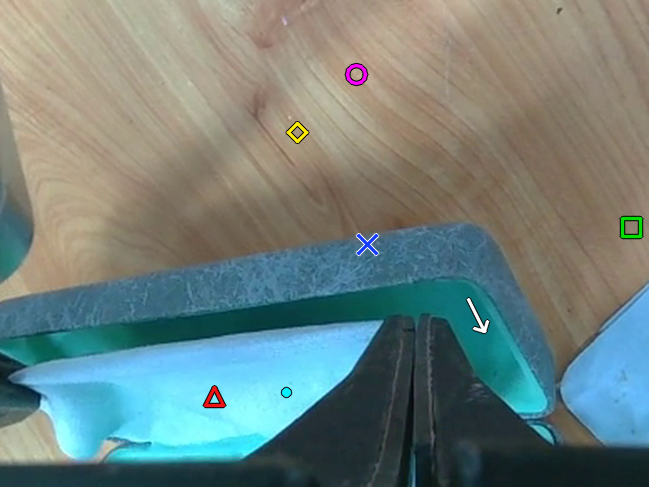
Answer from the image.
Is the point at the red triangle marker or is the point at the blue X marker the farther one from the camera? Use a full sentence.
In terms of distance to the camera, between the point at the red triangle marker and the point at the blue X marker the larger belongs to the point at the red triangle marker.
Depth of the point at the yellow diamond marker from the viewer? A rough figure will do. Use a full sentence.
Looking through the camera, the point at the yellow diamond marker is about 22 cm away.
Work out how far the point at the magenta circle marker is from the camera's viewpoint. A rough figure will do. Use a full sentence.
The depth of the point at the magenta circle marker is 21 cm.
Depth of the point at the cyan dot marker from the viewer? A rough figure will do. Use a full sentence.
The range from the camera to the point at the cyan dot marker is 18 cm.
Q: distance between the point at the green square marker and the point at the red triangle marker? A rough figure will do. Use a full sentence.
The Euclidean distance from the point at the green square marker to the point at the red triangle marker measures 12 cm.
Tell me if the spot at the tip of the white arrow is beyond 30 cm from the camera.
No.
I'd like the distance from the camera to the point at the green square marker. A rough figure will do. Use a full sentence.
The picture puts the point at the green square marker at a depth of 18 cm.
